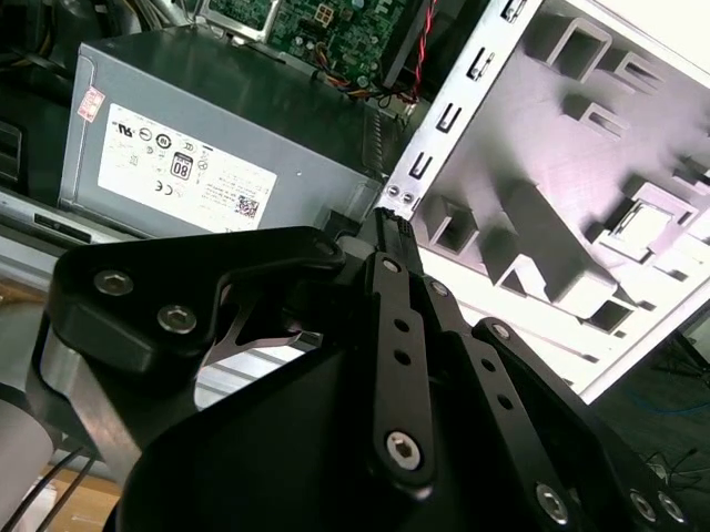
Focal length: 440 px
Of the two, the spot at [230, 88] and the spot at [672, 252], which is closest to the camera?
The spot at [230, 88].
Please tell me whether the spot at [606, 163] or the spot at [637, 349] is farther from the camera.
The spot at [637, 349].
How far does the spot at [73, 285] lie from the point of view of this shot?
71 millimeters.
